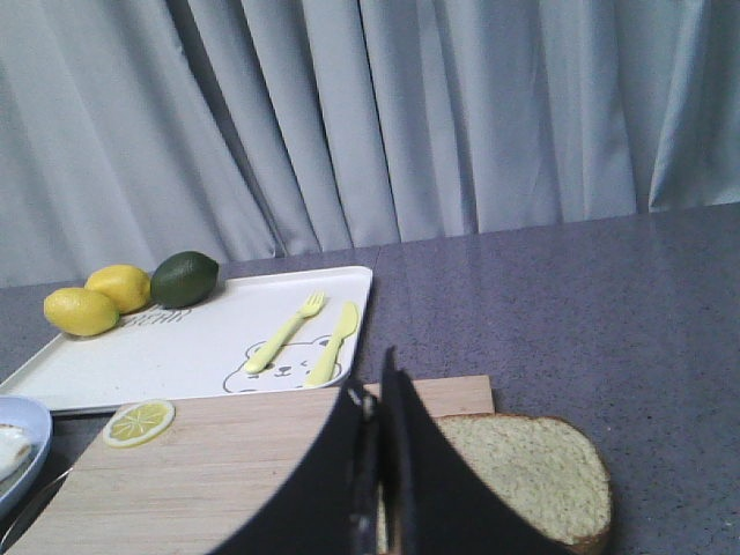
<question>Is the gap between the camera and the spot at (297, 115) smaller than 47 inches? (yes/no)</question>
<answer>yes</answer>
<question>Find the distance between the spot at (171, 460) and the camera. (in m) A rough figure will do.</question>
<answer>0.43 metres</answer>
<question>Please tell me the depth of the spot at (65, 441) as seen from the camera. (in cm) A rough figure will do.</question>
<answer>51 centimetres</answer>
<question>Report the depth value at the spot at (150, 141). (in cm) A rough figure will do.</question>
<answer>80 centimetres</answer>
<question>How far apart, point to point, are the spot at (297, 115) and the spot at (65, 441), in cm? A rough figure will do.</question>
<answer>47 centimetres</answer>
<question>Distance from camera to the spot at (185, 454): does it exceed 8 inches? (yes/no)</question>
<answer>yes</answer>
